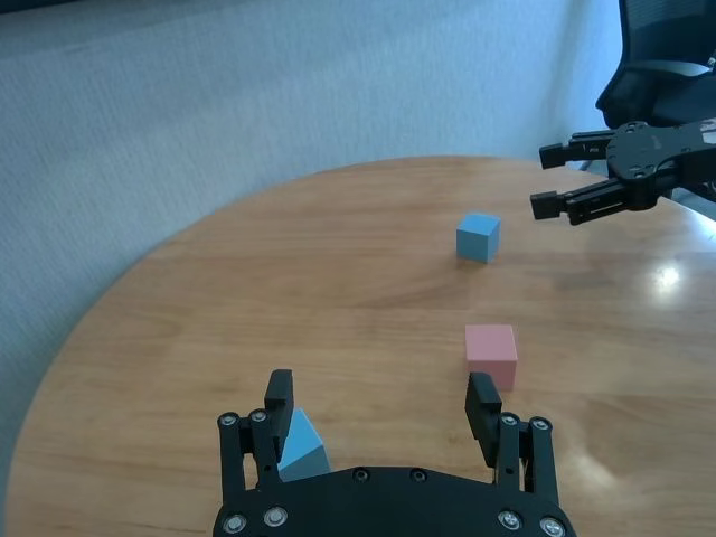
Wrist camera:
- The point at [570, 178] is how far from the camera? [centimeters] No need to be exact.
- 49 cm.
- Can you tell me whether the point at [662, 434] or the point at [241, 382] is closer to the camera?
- The point at [662, 434].
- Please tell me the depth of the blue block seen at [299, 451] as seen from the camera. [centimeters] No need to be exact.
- 23 cm.
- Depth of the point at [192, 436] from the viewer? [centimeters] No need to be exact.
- 29 cm.
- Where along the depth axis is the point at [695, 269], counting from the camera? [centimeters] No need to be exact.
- 35 cm.
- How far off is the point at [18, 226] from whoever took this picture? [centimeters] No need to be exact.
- 39 cm.
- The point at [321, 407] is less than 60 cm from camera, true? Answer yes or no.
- Yes.
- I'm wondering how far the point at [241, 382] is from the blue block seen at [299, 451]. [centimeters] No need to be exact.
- 10 cm.
